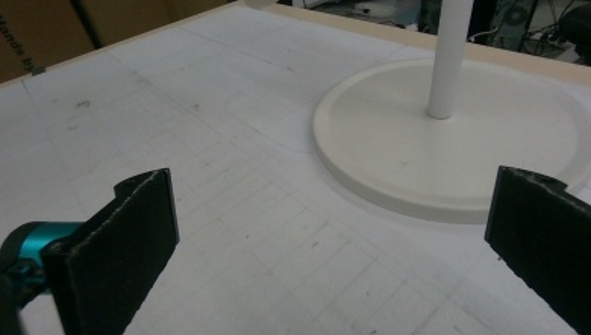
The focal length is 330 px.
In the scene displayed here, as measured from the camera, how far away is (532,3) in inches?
55.49

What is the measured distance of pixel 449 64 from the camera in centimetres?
23.3

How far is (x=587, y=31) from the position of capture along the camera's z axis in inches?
32.69

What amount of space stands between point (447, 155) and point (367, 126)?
0.066m

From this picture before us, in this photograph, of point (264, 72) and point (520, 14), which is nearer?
point (264, 72)

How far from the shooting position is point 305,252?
0.196 meters

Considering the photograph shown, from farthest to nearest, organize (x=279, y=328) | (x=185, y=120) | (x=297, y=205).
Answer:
1. (x=185, y=120)
2. (x=297, y=205)
3. (x=279, y=328)

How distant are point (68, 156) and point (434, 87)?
0.331 m

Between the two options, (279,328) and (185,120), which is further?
(185,120)

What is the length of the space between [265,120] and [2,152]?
0.902 ft

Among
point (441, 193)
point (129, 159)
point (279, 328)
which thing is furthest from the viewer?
point (129, 159)

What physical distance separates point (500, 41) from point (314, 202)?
1726mm

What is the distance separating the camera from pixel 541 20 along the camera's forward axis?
70.90 inches

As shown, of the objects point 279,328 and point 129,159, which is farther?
point 129,159

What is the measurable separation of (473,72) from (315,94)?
15.1 centimetres

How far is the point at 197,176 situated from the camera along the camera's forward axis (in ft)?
0.865

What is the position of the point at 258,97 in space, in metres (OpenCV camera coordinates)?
(-0.039, -0.074, 0.350)

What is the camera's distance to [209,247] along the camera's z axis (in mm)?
208

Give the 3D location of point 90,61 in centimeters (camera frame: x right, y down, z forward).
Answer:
(-32.1, -16.6, 51.0)

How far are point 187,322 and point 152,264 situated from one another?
0.358 feet

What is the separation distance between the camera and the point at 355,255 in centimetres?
19.0

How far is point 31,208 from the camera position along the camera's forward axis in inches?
10.28

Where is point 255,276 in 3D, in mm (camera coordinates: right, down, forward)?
(-23, 62, 188)
